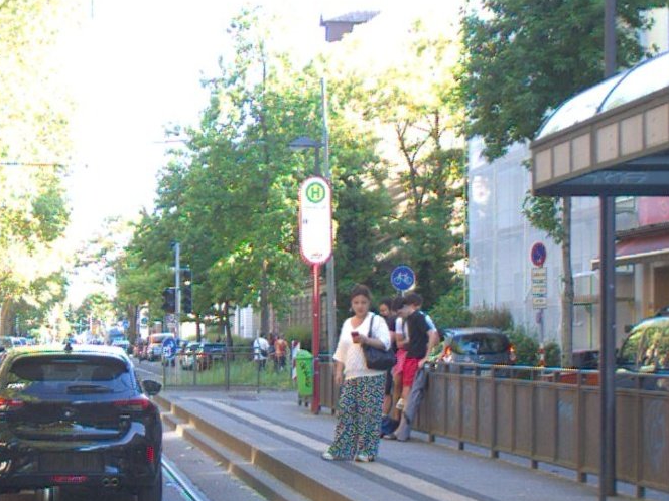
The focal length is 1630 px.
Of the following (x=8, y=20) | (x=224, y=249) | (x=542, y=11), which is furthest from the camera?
(x=224, y=249)

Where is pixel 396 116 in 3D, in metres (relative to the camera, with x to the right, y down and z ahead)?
(2.60, -5.50, 71.39)

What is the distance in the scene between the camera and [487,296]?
49.6 metres

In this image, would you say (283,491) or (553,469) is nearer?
(283,491)

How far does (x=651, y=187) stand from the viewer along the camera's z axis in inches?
466

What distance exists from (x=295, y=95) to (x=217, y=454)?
43.5 metres

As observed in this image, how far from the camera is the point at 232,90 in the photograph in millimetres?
63464

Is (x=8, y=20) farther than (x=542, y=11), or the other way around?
(x=8, y=20)

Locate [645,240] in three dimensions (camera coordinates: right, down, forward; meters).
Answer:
(6.69, -0.17, 36.90)

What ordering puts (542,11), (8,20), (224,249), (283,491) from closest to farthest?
(283,491)
(542,11)
(8,20)
(224,249)

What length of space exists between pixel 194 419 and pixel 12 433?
13.0 m

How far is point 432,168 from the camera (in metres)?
71.8

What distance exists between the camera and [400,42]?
257 ft

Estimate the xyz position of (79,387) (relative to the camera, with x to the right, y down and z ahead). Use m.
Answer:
(-2.16, 1.11, 13.67)

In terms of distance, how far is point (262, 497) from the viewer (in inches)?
615

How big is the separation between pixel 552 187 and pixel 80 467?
4.59m

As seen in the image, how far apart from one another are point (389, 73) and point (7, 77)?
19.4 metres

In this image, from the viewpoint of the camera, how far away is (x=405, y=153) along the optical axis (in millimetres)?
73941

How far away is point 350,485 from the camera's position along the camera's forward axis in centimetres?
1344

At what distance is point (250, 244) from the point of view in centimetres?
7411

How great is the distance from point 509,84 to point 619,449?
17.8 metres

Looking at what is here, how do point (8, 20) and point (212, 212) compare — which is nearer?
point (8, 20)

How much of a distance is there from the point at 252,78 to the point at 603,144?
5324 centimetres
